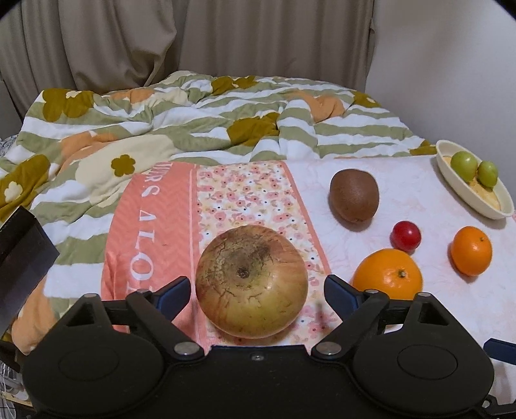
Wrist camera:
**Question:** In image pixels, stepping by dx = x of the small red fruit @ <405, 236> minus x of the large apple @ <251, 278> moves you which way, right or left?
**Answer:** right

**Question:** If a printed copy of the photo were rotated by 180 degrees twice, where would the kiwi @ <353, 190> be, left or right?
**Answer:** right

**Question:** Which side of the kiwi @ <353, 190> is the large apple @ <251, 278> not on, left or right?
**Answer:** right

**Question:** Which border of the image, left or right, is farther from the cream bowl @ <447, 149>?
**Answer:** left

**Question:** If the camera may only move in a straight line, which of the kiwi @ <353, 190> or the large apple @ <251, 278> is the longer trip to bump?
**Answer:** the kiwi

